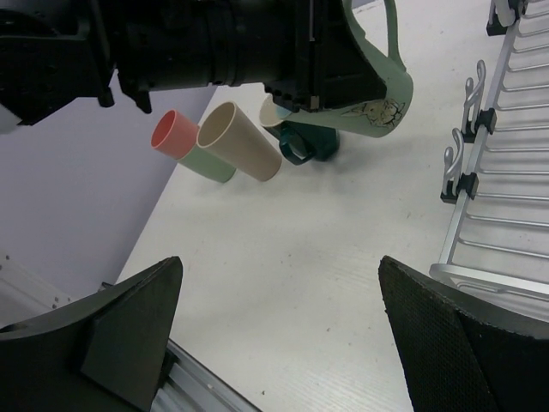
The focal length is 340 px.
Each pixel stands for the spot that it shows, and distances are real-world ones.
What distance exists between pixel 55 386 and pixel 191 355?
0.488 meters

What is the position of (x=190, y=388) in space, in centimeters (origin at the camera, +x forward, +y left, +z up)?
(47.5, 13.0, -25.1)

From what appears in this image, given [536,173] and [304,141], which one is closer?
[536,173]

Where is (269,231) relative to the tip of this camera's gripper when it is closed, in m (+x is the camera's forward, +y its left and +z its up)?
(0.374, 0.016, -0.013)

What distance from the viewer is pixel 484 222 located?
331 millimetres

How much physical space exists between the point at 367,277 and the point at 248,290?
188mm

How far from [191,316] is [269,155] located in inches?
11.52

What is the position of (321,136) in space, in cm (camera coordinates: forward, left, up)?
(47.3, -5.6, 10.5)

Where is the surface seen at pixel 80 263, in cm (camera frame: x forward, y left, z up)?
(76.9, 46.2, -12.1)

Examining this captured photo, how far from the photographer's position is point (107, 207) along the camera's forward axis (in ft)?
2.615

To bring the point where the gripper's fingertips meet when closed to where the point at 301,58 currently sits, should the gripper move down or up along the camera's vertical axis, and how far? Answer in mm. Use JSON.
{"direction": "up", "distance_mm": 123}

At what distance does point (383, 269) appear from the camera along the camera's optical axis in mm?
141

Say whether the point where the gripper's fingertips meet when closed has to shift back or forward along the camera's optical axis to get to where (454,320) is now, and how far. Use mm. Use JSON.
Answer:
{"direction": "back", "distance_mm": 67}

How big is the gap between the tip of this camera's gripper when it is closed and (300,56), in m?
0.149

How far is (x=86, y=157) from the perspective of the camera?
2.472ft

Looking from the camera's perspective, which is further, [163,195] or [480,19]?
[163,195]

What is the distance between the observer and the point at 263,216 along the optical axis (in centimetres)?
54.8

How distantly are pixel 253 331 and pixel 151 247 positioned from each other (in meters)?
0.394

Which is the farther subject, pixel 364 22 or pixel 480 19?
pixel 364 22

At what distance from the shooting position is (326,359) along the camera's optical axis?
37.0 centimetres

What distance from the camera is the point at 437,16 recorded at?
501mm

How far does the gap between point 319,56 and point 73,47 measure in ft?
0.499

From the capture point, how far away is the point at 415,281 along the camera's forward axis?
107mm

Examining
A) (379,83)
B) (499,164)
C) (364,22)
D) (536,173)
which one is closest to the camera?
(379,83)

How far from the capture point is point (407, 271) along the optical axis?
4.56 inches

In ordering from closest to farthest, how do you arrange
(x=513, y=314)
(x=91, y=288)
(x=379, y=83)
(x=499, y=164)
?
(x=513, y=314), (x=379, y=83), (x=499, y=164), (x=91, y=288)

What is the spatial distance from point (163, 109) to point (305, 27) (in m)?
0.733
